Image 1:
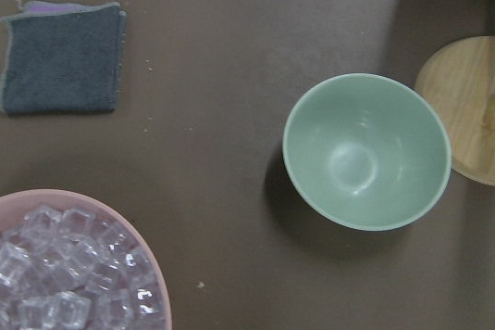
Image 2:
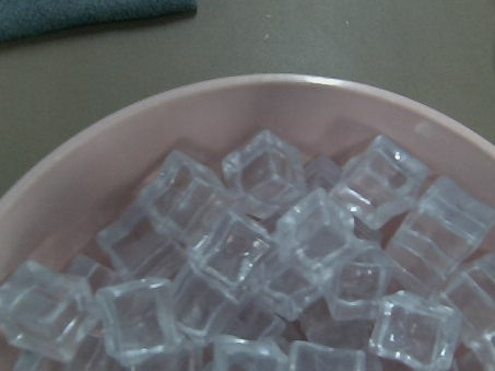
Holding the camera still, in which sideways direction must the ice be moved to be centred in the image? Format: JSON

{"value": "left"}

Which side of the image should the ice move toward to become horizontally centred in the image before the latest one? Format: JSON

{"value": "right"}

